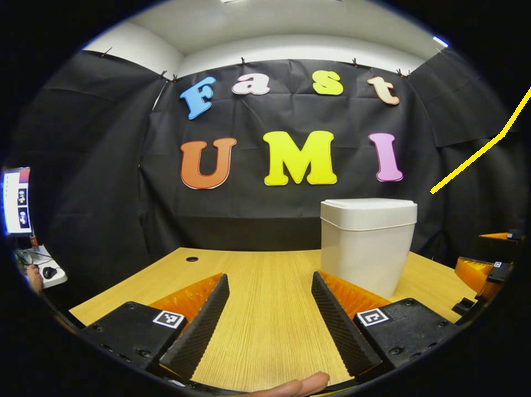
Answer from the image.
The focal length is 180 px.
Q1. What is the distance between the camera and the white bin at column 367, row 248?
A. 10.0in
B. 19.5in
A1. A.

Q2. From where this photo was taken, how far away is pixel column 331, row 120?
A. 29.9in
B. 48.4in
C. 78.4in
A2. A.

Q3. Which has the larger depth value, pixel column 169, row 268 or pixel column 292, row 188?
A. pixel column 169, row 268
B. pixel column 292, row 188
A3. B.

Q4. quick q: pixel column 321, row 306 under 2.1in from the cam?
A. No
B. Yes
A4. A.

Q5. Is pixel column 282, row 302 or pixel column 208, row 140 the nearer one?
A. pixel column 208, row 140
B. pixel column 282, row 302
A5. B.

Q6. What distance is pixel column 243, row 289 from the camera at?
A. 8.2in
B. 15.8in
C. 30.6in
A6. B.

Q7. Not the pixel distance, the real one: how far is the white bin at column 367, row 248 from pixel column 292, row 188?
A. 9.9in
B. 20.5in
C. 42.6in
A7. B.

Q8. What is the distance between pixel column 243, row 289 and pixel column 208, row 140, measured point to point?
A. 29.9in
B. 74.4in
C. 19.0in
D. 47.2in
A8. A.

